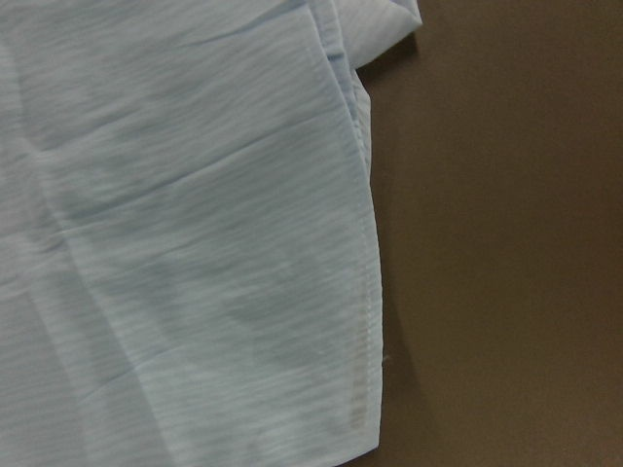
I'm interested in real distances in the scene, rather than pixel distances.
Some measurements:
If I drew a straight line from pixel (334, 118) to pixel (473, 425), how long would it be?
15.6 centimetres
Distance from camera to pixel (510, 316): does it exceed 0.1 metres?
Yes
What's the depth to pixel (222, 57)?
22.1 centimetres
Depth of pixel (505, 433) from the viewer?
20.6 centimetres
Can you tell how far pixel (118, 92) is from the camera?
22.7 centimetres
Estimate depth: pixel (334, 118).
20.9 centimetres
